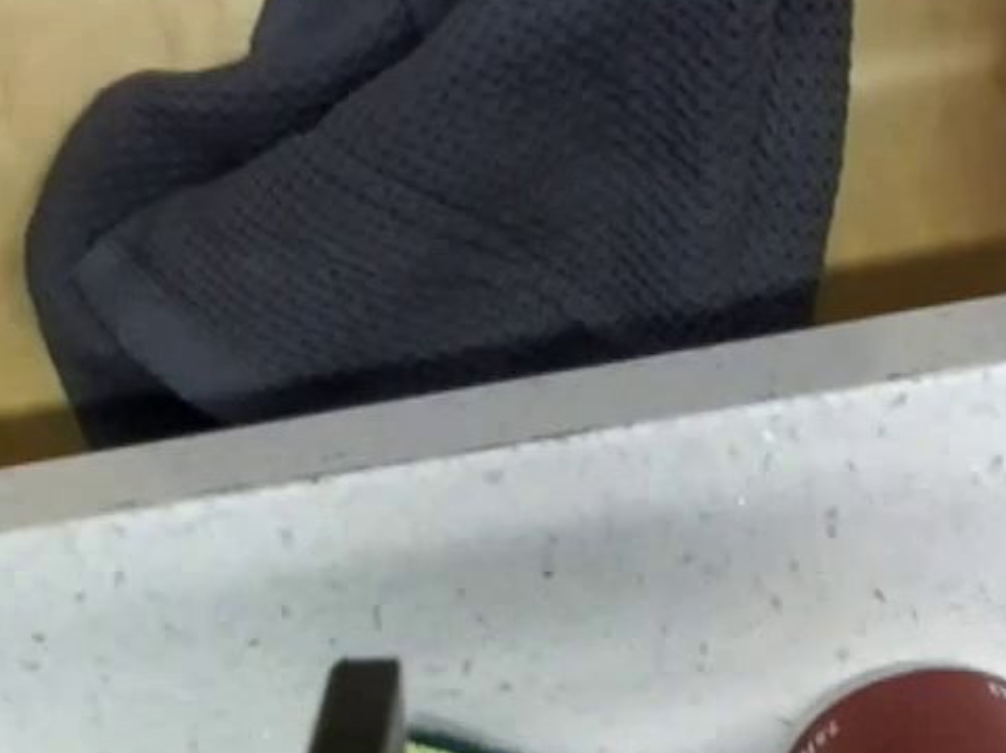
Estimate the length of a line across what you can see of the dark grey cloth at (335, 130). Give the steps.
True size ≈ 19.8 cm
Endpoints: (43, 181), (848, 42)
Size in the image = √((848 - 43)² + (181 - 42)²) = 817 px
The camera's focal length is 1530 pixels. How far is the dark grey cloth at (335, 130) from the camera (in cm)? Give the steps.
Distance = focal length × true size / size in the image = 1530 × 19.8 / 817 = 37.1 cm
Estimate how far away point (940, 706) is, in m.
0.282
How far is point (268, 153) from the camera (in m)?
0.361
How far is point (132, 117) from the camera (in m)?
0.375
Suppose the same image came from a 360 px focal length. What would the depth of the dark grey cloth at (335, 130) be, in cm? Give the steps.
Distance = focal length × true size / size in the image = 360 × 19.8 / 817 = 8.7 cm
